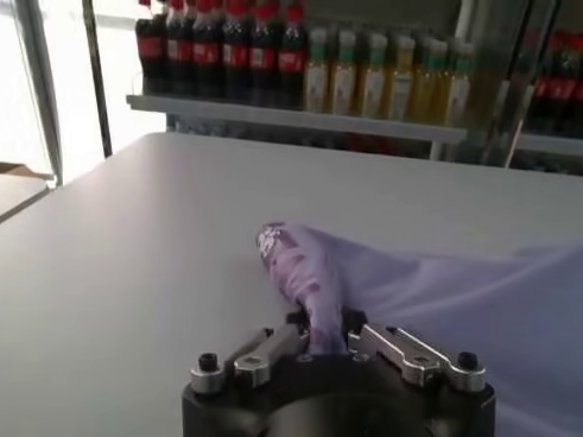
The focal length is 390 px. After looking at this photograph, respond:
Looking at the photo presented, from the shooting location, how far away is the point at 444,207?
415 mm

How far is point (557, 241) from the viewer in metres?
0.373

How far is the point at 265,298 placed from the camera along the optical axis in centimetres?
26.6

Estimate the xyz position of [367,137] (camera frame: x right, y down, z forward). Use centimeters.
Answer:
(24.3, -25.9, 124.1)

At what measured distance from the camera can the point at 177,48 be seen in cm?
99.2

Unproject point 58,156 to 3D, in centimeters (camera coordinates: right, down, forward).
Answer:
(-109.0, -29.2, 185.2)

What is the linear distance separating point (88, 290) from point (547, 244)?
397 millimetres

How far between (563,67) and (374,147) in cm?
52.1

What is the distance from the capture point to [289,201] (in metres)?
0.398

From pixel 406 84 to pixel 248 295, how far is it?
882mm

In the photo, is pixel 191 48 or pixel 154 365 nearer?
pixel 154 365

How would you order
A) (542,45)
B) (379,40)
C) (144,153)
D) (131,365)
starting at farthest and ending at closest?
1. (379,40)
2. (542,45)
3. (144,153)
4. (131,365)

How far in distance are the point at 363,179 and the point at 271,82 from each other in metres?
0.657

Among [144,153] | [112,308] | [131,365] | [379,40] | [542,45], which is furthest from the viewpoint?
[379,40]

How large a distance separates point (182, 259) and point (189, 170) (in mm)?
168

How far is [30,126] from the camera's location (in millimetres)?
1821

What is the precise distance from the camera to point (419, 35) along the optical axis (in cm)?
107.1

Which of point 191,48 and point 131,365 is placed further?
point 191,48

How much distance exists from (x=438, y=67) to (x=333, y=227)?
80.5 cm

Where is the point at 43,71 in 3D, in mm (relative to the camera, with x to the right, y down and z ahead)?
(-1046, -618, 1669)

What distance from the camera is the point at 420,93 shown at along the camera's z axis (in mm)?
1005

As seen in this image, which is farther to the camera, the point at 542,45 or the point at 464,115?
the point at 464,115

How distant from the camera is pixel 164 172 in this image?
427mm
